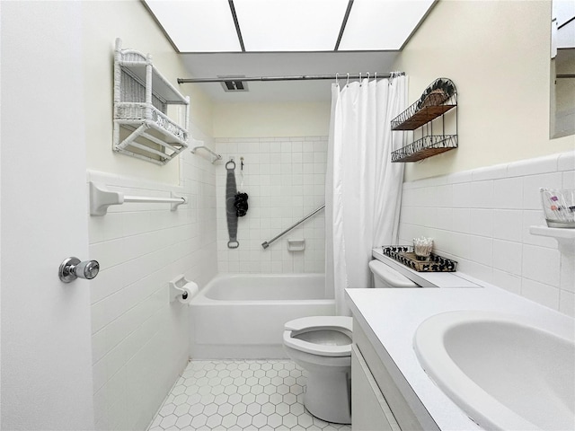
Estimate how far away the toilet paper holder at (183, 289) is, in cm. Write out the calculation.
Opposite edges: (169, 289), (198, 289)
Actual size ≈ 18.4 cm
Size in pixels = 198 - 169 = 29 px
Focal length ≈ 270 px
Depth = focal length * actual size / size in pixels = 270 * 18.4 / 29 = 171.3 cm
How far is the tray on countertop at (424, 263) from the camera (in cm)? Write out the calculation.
Opposite edges: (382, 250), (456, 270)
Actual size ≈ 37.1 cm
Size in pixels = sqrt((456 - 382)^2 + (270 - 250)^2) = 77 px
Depth = focal length * actual size / size in pixels = 270 * 37.1 / 77 = 130.1 cm
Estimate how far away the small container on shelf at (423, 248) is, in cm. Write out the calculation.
Opposite edges: (423, 237), (423, 260)
Actual size ≈ 12.2 cm
Size in pixels = 260 - 237 = 23 px
Depth = focal length * actual size / size in pixels = 270 * 12.2 / 23 = 143.2 cm
